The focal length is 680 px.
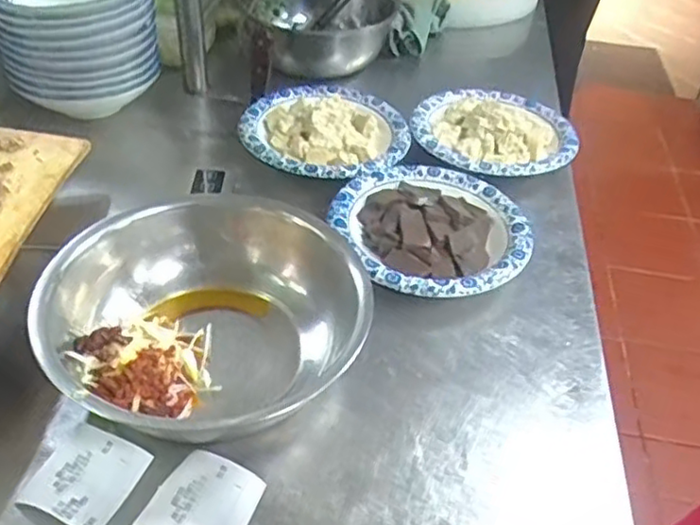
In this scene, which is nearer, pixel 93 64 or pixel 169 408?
pixel 169 408

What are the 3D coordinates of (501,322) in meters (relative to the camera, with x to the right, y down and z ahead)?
(0.151, 0.060, 0.679)

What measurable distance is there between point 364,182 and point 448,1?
57.6cm

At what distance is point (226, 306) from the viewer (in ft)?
2.18

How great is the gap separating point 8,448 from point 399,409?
327mm

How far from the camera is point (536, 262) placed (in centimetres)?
73.9

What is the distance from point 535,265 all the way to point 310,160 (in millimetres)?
300

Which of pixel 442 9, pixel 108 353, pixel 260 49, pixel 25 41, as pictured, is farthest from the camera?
pixel 442 9

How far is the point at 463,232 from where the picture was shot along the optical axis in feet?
2.38

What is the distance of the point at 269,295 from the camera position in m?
0.68

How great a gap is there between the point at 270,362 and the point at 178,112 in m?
0.55

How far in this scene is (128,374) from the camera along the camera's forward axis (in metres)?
0.57

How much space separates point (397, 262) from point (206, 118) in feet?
1.47

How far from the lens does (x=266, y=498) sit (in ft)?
1.71

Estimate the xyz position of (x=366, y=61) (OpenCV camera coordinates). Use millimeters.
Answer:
(26, -324, 1093)

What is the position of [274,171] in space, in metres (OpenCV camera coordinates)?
(-0.090, -0.109, 0.808)

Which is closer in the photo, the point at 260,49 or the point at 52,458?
the point at 52,458

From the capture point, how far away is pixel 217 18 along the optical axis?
3.708ft

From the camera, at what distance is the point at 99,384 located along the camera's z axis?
0.56 meters

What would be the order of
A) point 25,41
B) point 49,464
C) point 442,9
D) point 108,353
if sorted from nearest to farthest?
point 49,464
point 108,353
point 25,41
point 442,9

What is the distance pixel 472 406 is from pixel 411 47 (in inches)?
29.19

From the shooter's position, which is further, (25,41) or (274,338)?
(25,41)

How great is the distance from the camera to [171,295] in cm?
65.5
